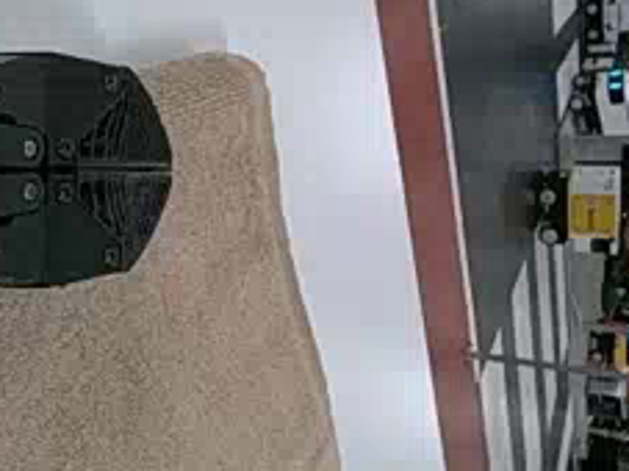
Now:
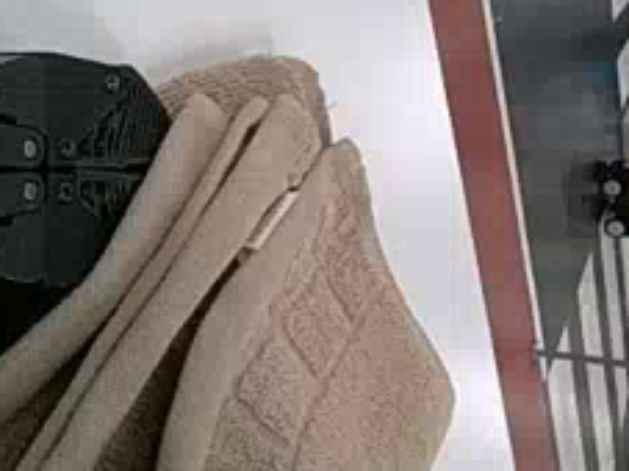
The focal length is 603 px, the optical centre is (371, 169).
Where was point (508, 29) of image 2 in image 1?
[454, 38]
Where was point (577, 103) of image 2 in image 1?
[517, 114]
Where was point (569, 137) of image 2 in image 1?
[508, 146]
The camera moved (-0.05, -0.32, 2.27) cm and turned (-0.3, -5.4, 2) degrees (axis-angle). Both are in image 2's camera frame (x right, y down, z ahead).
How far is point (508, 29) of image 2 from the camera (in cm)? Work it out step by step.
Same point in image 1: (454, 38)
Lens distortion: small
Corrected for the turn = (454, 38) rotated by (0.3, 5.4, -2) degrees = (508, 29)
Parallax in x = 508 - 508 = 0 px, too small to triangulate
Depth ~ 299.8 cm
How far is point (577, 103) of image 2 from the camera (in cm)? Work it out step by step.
Same point in image 1: (517, 114)
Lens distortion: small
Corrected for the turn = (517, 114) rotated by (0.3, 5.4, -2) degrees = (577, 103)
Parallax in x = 577 - 577 = 0 px, too small to triangulate
Depth ~ 414.1 cm
